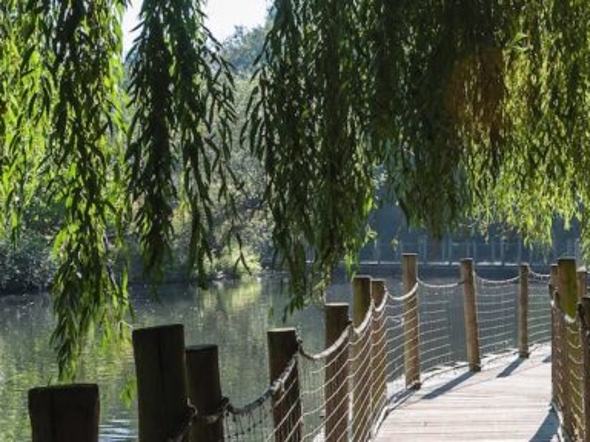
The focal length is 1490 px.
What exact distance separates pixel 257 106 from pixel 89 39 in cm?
44

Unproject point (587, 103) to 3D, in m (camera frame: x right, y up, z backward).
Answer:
(0.91, 0.37, -4.56)

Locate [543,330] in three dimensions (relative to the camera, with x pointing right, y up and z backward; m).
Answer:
(4.09, -1.82, -24.32)

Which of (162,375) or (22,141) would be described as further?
(22,141)

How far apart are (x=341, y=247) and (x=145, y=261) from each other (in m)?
0.50

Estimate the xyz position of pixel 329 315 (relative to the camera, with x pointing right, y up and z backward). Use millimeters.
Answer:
(171, -466, -7364)

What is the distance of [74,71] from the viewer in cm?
350

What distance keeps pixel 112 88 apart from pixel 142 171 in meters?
0.38

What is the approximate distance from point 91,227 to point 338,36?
76 cm

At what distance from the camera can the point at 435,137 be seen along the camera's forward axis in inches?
146

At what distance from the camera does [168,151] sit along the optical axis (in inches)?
132

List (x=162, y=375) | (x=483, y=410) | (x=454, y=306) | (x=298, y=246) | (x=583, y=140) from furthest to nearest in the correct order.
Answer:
1. (x=454, y=306)
2. (x=483, y=410)
3. (x=583, y=140)
4. (x=298, y=246)
5. (x=162, y=375)

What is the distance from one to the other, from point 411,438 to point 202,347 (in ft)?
16.9

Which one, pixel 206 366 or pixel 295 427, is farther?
pixel 295 427

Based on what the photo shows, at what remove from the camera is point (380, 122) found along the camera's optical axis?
3708 mm

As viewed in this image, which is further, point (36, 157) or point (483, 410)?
point (483, 410)

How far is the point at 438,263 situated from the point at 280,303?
54.9 feet

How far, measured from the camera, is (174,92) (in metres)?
3.43

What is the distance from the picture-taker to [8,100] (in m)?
3.78

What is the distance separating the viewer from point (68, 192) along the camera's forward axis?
3719 millimetres

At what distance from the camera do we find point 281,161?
3.62 m

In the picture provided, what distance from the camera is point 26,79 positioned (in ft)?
12.6

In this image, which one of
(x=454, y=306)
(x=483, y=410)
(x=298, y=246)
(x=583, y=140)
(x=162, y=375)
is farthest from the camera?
(x=454, y=306)
